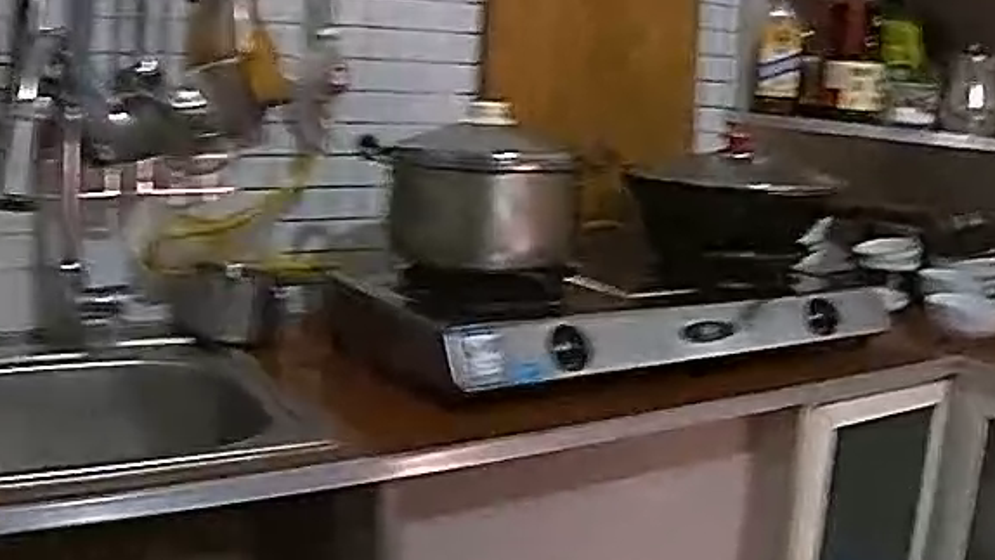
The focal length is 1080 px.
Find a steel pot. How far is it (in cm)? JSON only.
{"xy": [486, 195], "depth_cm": 124.1}
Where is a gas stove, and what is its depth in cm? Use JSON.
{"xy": [456, 342], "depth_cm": 111.2}
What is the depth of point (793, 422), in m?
1.376
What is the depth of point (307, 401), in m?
1.127
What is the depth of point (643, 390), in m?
1.245
